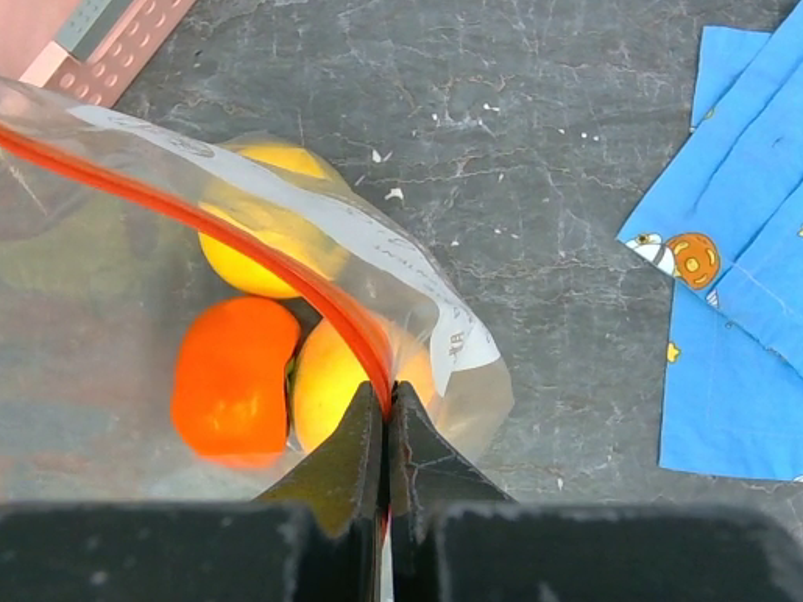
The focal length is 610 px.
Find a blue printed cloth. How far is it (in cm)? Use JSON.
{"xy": [771, 228], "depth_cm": 35.5}
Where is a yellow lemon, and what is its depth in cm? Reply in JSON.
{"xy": [329, 373], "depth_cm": 27.8}
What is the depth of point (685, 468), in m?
0.359
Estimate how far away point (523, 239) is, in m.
0.362
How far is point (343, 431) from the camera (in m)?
0.109
